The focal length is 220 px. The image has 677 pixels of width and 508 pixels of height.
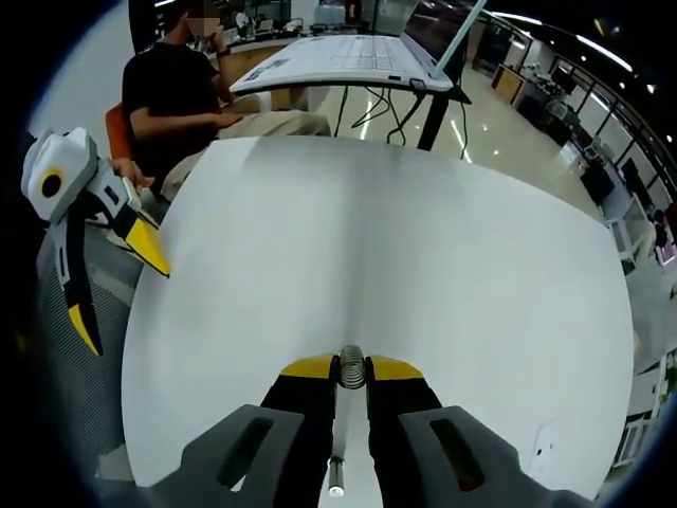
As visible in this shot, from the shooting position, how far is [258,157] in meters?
0.310

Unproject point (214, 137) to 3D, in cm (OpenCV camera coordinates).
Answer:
(-44.1, -40.3, 56.4)

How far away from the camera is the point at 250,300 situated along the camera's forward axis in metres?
0.214

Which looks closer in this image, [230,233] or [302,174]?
[230,233]

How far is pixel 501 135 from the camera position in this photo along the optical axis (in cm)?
198.8

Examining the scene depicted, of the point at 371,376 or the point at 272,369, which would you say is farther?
the point at 272,369

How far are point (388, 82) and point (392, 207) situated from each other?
0.516 feet

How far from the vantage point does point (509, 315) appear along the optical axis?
8.70 inches

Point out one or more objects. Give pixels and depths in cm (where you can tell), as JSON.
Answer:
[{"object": "seated person", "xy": [180, 95]}, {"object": "spring", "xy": [351, 365], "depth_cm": 11.2}]

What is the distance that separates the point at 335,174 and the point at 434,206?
0.470 feet

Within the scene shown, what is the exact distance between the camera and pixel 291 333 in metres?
0.203

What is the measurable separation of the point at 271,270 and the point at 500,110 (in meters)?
4.263

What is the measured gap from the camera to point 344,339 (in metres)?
0.204

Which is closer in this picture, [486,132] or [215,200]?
[215,200]

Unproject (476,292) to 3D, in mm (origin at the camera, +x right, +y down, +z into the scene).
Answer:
(153, 40, 233)

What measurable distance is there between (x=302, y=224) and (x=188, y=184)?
8.73 inches

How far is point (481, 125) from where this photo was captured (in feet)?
6.623

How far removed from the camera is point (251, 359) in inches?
7.39
